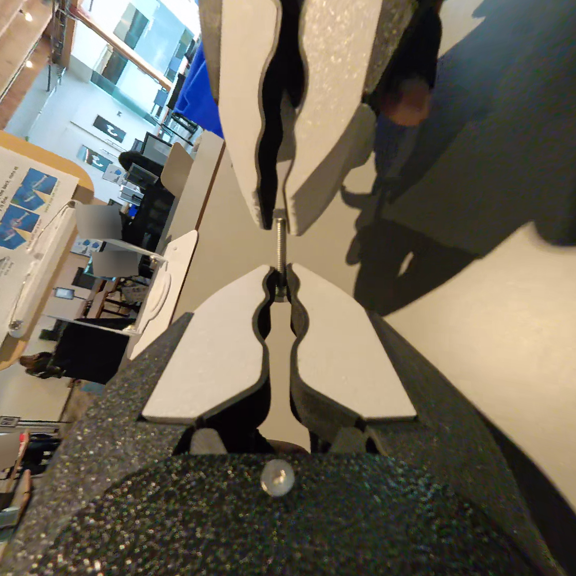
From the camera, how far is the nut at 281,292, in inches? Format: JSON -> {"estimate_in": 5.3}
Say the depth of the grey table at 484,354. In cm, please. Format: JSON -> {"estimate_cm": 12.1}
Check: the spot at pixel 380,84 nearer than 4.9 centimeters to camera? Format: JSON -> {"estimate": false}
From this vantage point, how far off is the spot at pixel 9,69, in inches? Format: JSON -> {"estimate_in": 182.2}
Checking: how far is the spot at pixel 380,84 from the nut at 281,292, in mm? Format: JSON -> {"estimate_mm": 87}
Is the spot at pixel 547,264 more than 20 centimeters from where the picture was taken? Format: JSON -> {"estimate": false}
